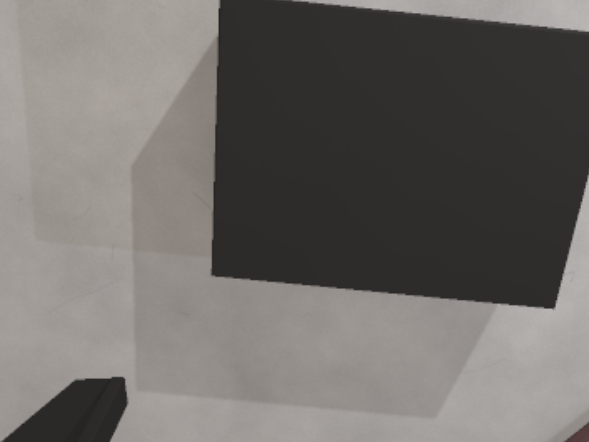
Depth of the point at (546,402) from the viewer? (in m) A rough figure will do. 0.30
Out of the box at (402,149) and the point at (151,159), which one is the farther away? point at (151,159)
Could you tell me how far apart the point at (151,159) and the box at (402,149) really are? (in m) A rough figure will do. 0.12
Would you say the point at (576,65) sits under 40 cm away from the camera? yep
